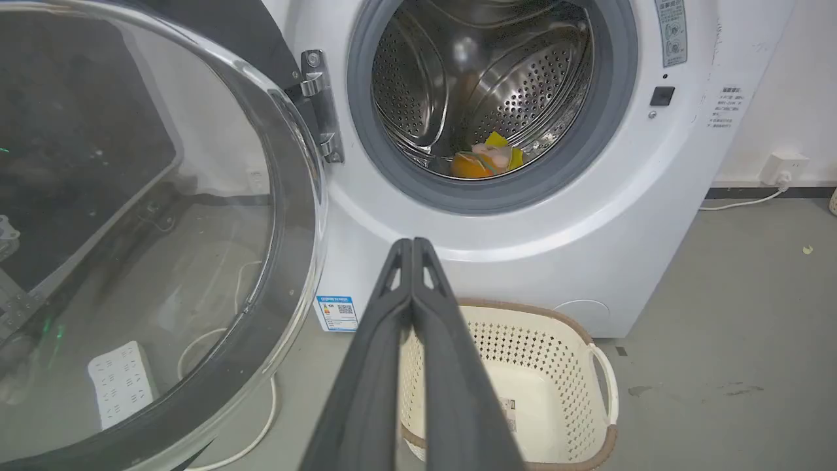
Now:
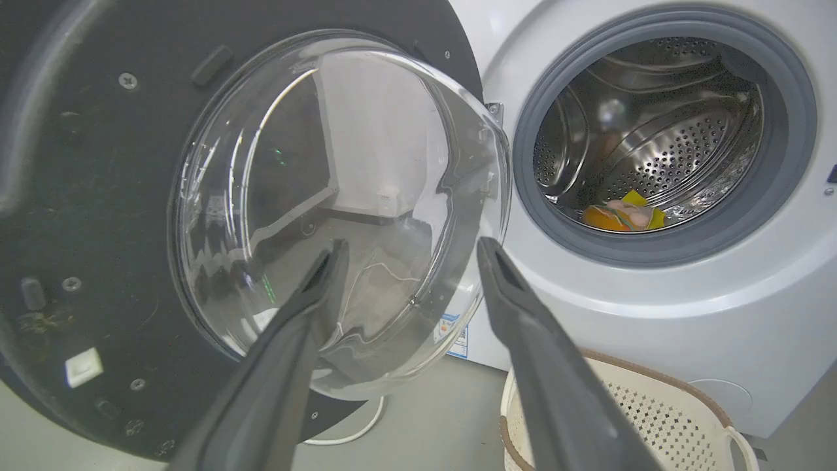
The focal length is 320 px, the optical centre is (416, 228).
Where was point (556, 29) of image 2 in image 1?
out of view
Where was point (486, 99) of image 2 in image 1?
[301, 47]
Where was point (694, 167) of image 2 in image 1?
[547, 101]
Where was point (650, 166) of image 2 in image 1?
[509, 104]
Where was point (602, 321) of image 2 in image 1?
[474, 269]
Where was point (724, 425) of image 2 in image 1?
[587, 343]
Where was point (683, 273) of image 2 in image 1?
[536, 211]
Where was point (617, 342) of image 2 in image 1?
[491, 285]
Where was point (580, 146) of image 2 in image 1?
[442, 90]
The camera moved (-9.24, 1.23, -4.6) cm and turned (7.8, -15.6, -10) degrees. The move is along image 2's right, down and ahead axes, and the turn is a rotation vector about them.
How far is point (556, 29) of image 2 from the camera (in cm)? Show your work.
Same point in image 1: out of view, so can't triangulate
Depth by eye: about 38.7 cm
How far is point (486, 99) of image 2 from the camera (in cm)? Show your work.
Same point in image 1: (301, 47)
Lens distortion: small
With the camera's turn undone = (301, 47) rotated by (-7.8, 15.6, 10) degrees = (422, 99)
Shift in x = 422 - 486 = -64 px
Pixels from centre = 422 - 416 = 6 px
Depth = (focal length * move right - pixels from centre * move ahead) / shift = (320 * (-9.24) - 6 * (-4.6)) / (-64) = (-2956.8 - (-27.6)) / (-64) = -2929.2 / (-64) = 45.8 cm
